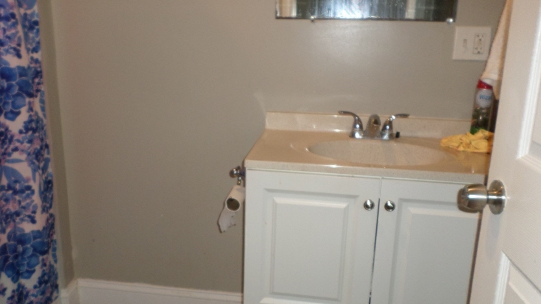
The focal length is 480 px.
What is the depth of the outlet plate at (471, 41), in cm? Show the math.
Opposite edges: (453, 42), (490, 42)
Real span: about 13.0 cm
Span in the image = 490 - 453 = 37 px
Depth = focal length * real span / span in the image = 480 * 13.0 / 37 = 168.6 cm
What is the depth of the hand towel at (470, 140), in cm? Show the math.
Opposite edges: (441, 140), (492, 143)
Real span: about 17.2 cm
Span in the image = sqrt((492 - 441)^2 + (143 - 140)^2) = 51 px
Depth = focal length * real span / span in the image = 480 * 17.2 / 51 = 161.9 cm
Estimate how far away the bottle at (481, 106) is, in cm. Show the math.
Opposite edges: (481, 79), (473, 133)
Real span: about 18.6 cm
Span in the image = sqrt((481 - 473)^2 + (133 - 79)^2) = 55 px
Depth = focal length * real span / span in the image = 480 * 18.6 / 55 = 162.3 cm
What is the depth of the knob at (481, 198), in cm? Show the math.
Opposite edges: (457, 197), (505, 197)
Real span: about 9.2 cm
Span in the image = 505 - 457 = 48 px
Depth = focal length * real span / span in the image = 480 * 9.2 / 48 = 92.0 cm
